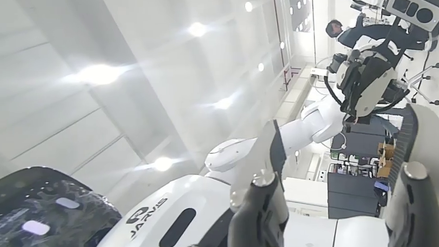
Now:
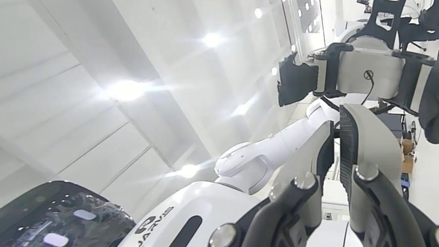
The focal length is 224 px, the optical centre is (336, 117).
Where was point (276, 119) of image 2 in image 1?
[259, 115]
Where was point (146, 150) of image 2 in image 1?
[116, 139]
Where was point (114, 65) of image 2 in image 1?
[88, 46]
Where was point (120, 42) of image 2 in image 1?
[96, 22]
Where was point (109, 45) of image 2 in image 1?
[84, 24]
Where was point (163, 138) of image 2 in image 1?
[136, 128]
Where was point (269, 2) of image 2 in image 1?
out of view
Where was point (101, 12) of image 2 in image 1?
out of view
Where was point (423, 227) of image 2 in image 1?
on the gripper
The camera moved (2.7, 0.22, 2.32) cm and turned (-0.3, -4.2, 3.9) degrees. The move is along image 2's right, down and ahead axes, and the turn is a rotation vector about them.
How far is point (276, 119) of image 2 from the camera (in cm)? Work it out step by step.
Match in image 1: (259, 115)
Lens distortion: small
Without the rotation = (259, 115) rotated by (0.3, 4.2, -3.9) degrees = (277, 118)
Shift in x = 277 - 276 = 1 px, too small to triangulate
Depth by eye ≈ 671.0 cm
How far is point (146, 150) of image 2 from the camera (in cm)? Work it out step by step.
Match in image 1: (116, 139)
Lens distortion: small
Without the rotation = (116, 139) rotated by (0.3, 4.2, -3.9) degrees = (148, 150)
Shift in x = 148 - 146 = 2 px, too small to triangulate
Depth by eye ≈ 394.6 cm
